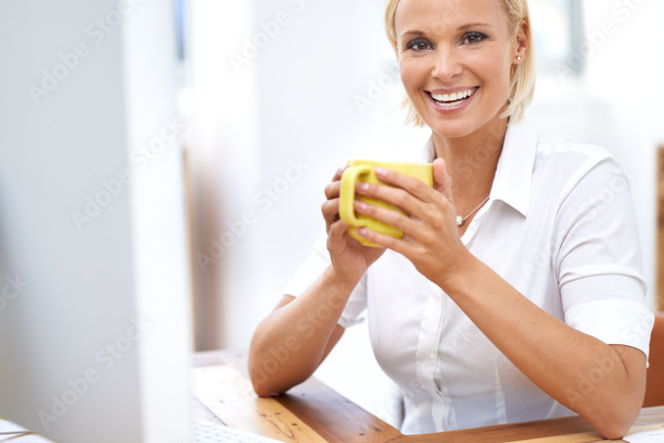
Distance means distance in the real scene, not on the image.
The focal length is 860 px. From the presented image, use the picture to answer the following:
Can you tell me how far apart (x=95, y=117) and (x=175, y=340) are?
0.60 ft

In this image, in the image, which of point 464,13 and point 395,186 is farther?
point 464,13

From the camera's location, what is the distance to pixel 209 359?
1505 mm

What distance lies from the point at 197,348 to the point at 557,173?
6.96ft

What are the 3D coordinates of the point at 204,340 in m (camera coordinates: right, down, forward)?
(-0.48, 0.45, 3.25)

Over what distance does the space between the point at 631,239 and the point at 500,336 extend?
275mm

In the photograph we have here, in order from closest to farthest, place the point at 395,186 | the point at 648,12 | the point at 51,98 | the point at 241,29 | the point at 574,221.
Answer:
the point at 51,98 < the point at 395,186 < the point at 574,221 < the point at 241,29 < the point at 648,12

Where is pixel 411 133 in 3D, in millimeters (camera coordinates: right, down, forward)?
(286, -314, 3081)

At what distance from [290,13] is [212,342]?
48.8 inches

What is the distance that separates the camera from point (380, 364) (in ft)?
4.78

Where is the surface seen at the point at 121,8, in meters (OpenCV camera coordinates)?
(-0.15, -0.15, 0.63)

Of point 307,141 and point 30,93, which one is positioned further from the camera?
point 307,141

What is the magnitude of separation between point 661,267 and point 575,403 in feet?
7.14

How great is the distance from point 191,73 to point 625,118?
72.0 inches

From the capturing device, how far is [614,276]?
45.8 inches

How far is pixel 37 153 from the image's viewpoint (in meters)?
0.73

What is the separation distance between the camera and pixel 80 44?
0.67m

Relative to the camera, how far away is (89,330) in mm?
698

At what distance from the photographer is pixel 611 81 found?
3.75m

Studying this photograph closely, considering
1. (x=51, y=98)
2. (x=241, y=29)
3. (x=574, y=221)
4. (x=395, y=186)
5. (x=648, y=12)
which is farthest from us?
(x=648, y=12)

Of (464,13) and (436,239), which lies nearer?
(436,239)

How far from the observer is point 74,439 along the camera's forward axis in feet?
2.43

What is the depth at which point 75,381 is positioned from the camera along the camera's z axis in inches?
28.5
